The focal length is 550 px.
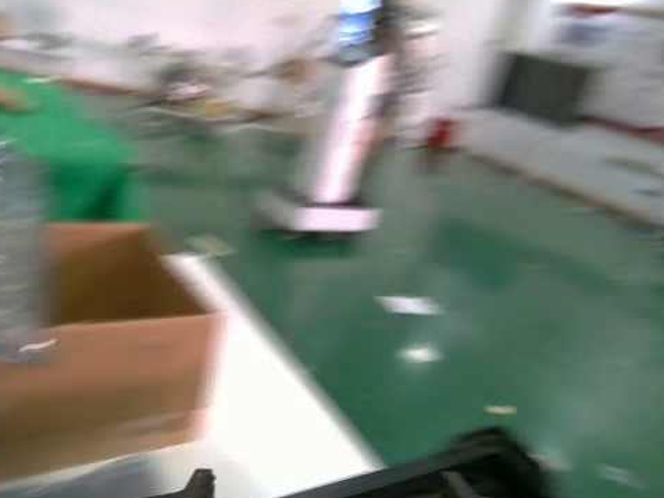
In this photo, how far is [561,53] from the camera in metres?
8.12

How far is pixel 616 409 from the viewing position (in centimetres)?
262.7

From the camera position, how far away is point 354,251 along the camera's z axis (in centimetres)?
367.0

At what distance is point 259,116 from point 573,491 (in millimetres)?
5988

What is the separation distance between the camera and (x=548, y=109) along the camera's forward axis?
8.11 meters

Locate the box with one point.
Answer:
(60,373)

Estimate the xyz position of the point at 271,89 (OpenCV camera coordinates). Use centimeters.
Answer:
(-80.0, -207.2, 718.7)

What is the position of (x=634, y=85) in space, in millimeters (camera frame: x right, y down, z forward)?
(3926, -2120, 7417)

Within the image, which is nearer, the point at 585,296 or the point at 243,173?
the point at 585,296

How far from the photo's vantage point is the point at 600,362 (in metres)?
3.12

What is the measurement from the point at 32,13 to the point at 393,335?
5520 mm

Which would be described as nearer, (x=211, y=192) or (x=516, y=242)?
(x=211, y=192)

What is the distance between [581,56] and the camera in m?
7.94

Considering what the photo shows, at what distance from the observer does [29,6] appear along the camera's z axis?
5.69 metres

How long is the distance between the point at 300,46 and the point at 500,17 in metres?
3.57

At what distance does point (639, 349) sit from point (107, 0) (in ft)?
20.43

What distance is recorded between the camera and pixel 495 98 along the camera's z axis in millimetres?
8722

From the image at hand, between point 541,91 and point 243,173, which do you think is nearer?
point 243,173
